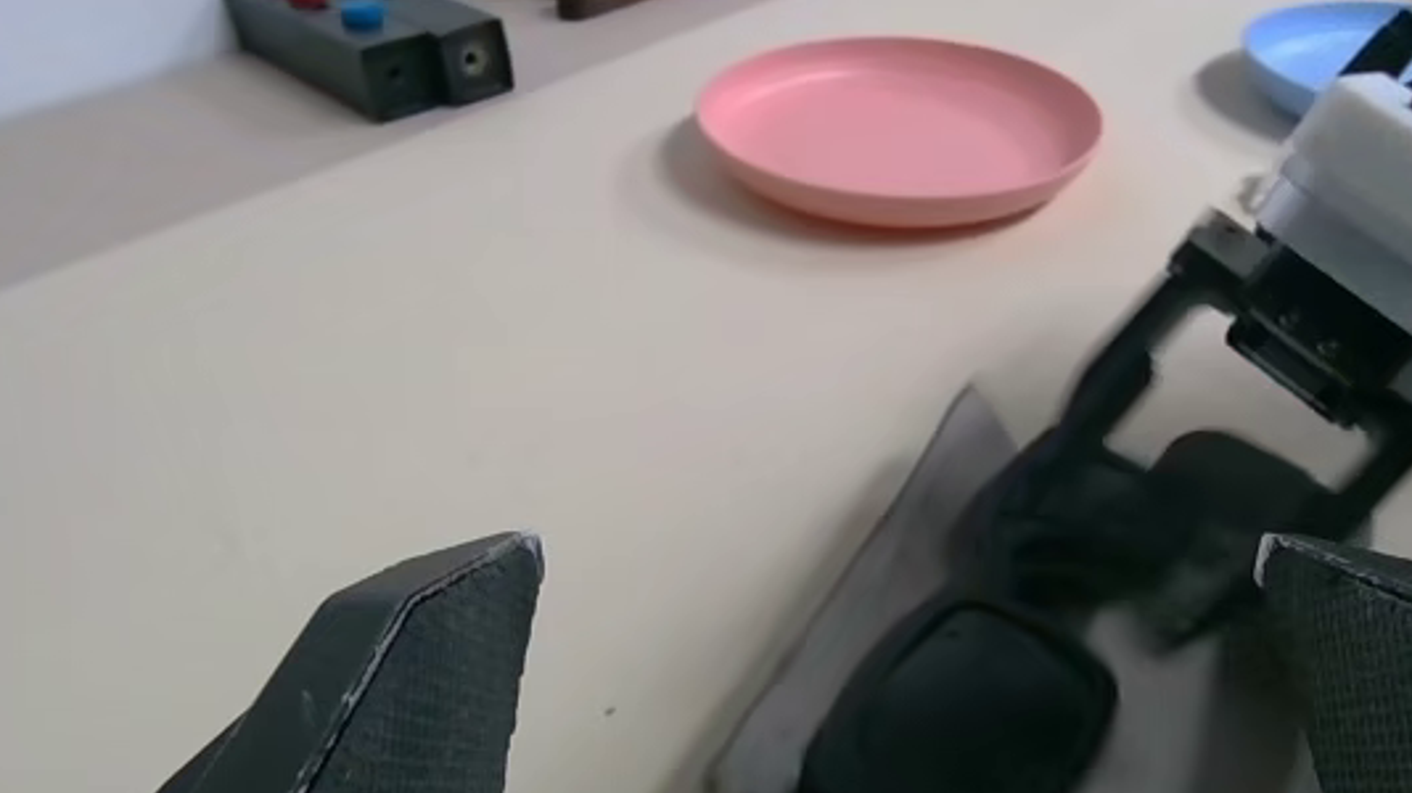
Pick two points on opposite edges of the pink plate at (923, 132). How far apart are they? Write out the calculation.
Actual size ≈ 18.1 cm
Opposite edges: (704, 132), (1101, 132)
Size in pixels = 1101 - 704 = 397 px
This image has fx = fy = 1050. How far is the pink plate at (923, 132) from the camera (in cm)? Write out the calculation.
Distance = focal length × actual size / size in pixels = 1050 × 18.1 / 397 = 47.9 cm
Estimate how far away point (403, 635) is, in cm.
7.3
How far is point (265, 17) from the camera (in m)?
0.58
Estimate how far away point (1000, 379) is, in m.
0.35
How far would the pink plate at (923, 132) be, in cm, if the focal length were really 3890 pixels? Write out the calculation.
Distance = focal length × actual size / size in pixels = 3890 × 18.1 / 397 = 177.4 cm
